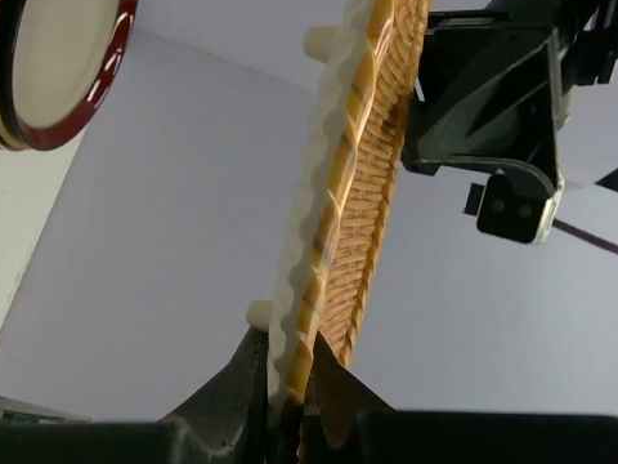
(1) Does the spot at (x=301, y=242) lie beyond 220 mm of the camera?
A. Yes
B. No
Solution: B
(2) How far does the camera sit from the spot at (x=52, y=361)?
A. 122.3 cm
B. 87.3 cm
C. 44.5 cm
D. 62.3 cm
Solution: D
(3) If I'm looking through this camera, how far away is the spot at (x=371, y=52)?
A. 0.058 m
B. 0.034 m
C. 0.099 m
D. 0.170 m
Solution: C
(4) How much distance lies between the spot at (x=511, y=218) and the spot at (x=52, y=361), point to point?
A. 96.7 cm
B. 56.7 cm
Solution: B
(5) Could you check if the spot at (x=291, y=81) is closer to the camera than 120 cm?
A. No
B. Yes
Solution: B
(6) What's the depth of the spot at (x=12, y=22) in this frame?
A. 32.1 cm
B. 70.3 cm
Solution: A
